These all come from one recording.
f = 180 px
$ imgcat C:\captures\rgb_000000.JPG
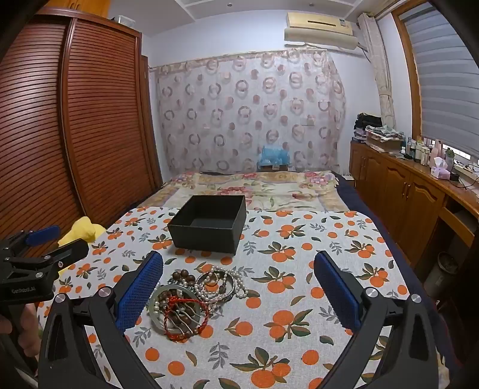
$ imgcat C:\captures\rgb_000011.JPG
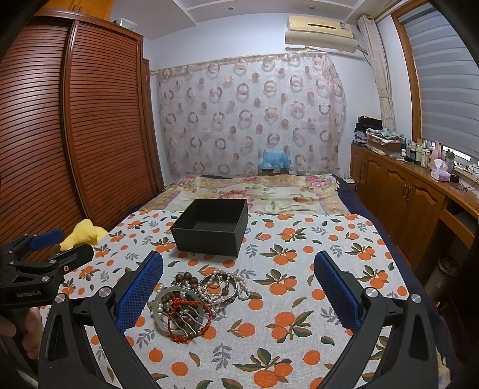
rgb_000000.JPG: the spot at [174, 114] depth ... 204.5 cm
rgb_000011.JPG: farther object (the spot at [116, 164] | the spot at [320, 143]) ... the spot at [320, 143]
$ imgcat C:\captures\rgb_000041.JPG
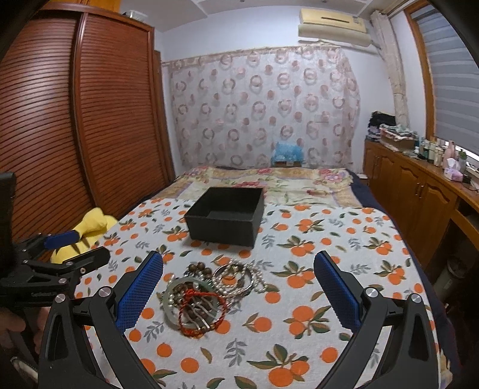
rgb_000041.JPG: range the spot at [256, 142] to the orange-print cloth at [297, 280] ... 204.9 cm
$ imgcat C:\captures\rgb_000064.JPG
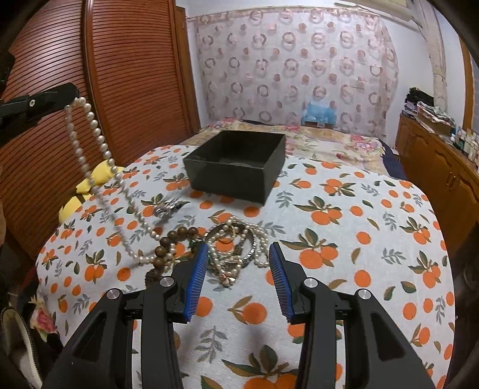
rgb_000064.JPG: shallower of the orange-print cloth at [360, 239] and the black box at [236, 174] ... the orange-print cloth
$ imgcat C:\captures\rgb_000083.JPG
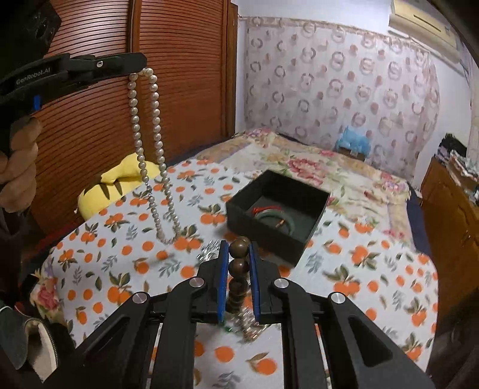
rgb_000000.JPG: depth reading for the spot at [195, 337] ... 18.3 cm
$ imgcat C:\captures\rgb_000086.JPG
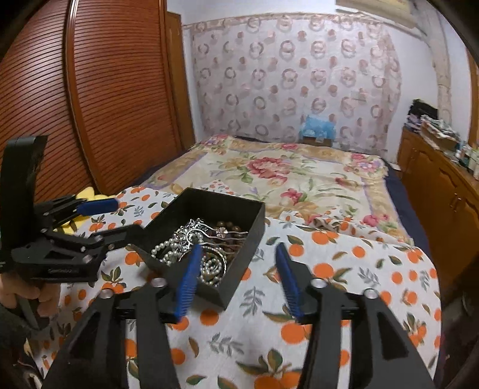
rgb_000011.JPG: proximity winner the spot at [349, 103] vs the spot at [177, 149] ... the spot at [349, 103]
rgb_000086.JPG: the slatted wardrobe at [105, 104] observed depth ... 65.7 cm
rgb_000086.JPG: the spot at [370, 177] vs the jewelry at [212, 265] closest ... the jewelry at [212, 265]
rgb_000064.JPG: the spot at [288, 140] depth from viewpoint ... 114.8 cm
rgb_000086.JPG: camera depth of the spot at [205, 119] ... 212.4 cm
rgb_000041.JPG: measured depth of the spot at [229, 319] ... 19.9 cm
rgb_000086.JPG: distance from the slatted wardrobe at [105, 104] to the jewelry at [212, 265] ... 96.9 cm
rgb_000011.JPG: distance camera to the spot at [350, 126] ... 180.3 cm
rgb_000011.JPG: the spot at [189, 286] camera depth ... 26.4 cm
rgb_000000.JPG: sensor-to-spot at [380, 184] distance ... 131.3 cm
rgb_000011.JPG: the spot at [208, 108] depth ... 198.8 cm
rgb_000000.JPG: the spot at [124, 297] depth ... 6.2 cm
